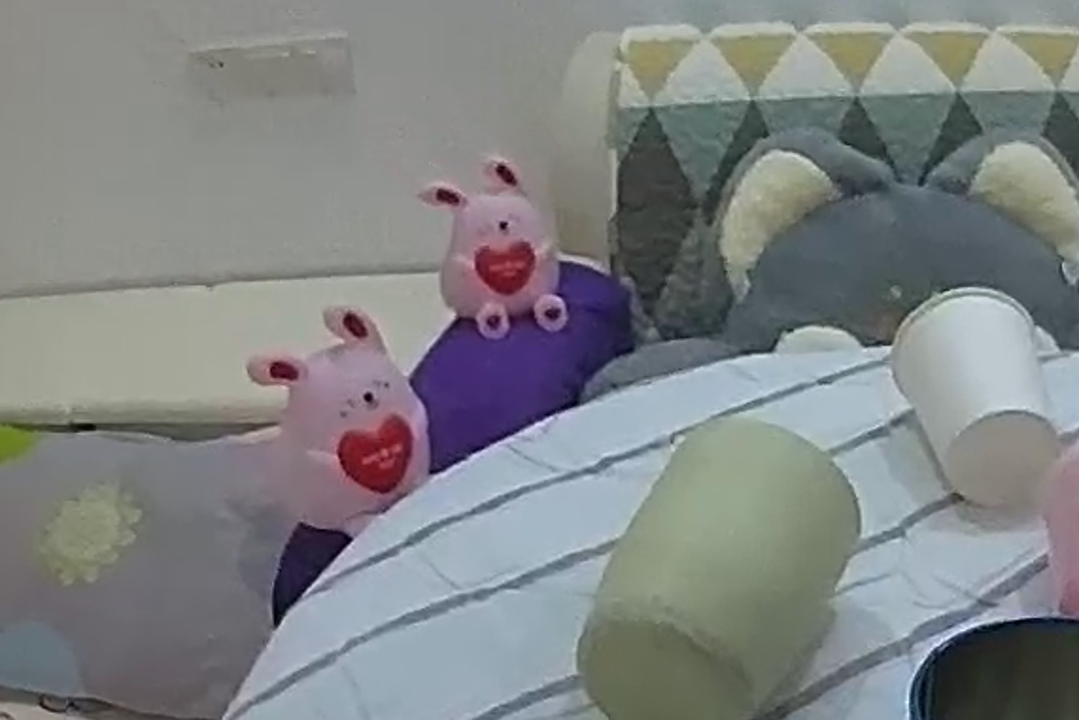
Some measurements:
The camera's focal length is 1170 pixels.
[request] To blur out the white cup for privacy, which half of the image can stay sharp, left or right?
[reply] Left
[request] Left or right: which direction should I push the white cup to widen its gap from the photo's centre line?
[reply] Right
